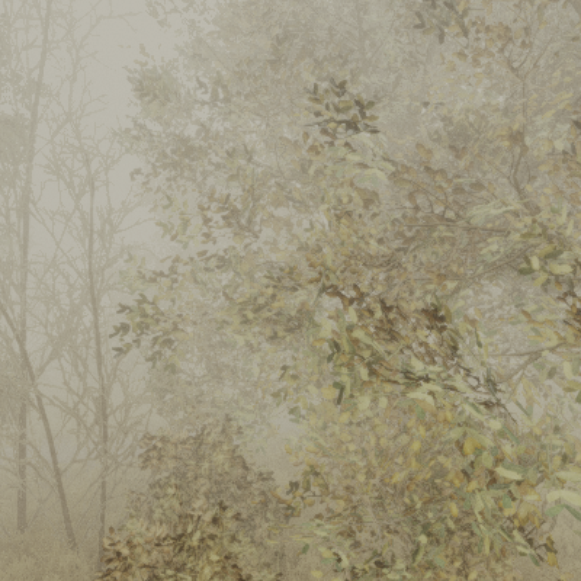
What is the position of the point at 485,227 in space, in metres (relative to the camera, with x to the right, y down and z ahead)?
(2.27, -0.77, 5.38)

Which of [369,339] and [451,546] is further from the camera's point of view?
[451,546]

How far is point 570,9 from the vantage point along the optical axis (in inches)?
355

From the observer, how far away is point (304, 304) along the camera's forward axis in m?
5.92

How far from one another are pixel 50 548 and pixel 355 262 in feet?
27.9

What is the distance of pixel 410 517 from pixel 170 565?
3.09m

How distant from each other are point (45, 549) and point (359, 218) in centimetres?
851

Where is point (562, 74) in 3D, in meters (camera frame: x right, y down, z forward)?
(4.52, -3.61, 7.39)

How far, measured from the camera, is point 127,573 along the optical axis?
545 centimetres

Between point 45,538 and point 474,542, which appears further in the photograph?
point 45,538

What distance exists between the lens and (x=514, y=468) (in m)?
3.26

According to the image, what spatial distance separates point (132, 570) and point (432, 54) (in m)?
10.1

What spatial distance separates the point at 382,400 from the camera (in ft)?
14.2

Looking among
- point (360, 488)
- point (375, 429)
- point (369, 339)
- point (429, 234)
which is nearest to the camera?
point (369, 339)

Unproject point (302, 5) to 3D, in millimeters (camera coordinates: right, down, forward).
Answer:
(248, -5741, 8688)

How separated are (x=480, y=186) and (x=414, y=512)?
13.1ft

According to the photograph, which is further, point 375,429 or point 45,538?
point 45,538

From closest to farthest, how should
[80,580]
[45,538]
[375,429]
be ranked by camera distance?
[375,429]
[80,580]
[45,538]

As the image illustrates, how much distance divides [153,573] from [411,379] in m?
4.03

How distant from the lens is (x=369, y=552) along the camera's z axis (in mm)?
9597

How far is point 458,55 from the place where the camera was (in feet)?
15.4

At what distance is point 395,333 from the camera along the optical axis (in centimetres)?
429

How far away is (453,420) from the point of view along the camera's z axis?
304 cm
